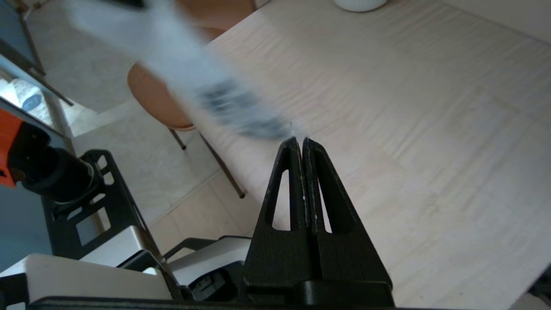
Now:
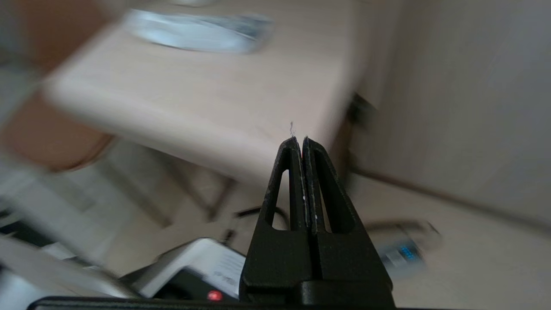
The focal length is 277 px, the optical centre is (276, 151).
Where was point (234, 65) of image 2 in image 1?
[357, 105]
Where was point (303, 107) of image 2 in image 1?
[443, 218]
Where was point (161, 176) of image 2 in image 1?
hidden
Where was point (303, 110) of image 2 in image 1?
[441, 223]
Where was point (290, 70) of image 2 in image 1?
[438, 143]
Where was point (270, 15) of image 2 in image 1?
[430, 35]
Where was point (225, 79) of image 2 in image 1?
[340, 124]
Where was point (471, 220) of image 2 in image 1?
out of view
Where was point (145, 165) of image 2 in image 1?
hidden
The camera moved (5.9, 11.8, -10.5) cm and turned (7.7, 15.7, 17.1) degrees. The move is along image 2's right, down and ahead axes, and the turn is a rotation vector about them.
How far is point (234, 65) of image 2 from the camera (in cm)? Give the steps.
Same point in image 1: (357, 105)
Lens distortion: small
Without the rotation = (357, 105) rotated by (-7.7, -15.7, -17.1) degrees = (269, 134)
Shift in y = 134 - 65 = 69 px
Pixels from centre = 134 - 151 = -17 px
Depth = (focal length * move down - pixels from centre * move ahead) / shift = (277 * 11.8 - (-17) * (-10.5)) / 69 = (3268.6 - 178.5) / 69 = 3090.1 / 69 = 44.8 cm
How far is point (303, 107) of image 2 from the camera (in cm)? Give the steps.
Same point in image 1: (443, 218)
Lens distortion: small
Without the rotation = (443, 218) rotated by (-7.7, -15.7, -17.1) degrees = (372, 210)
Shift in y = 210 - 107 = 103 px
Pixels from centre = 210 - 151 = 59 px
Depth = (focal length * move down - pixels from centre * move ahead) / shift = (277 * 11.8 - 59 * (-10.5)) / 103 = (3268.6 - (-619.5)) / 103 = 3888.1 / 103 = 37.7 cm
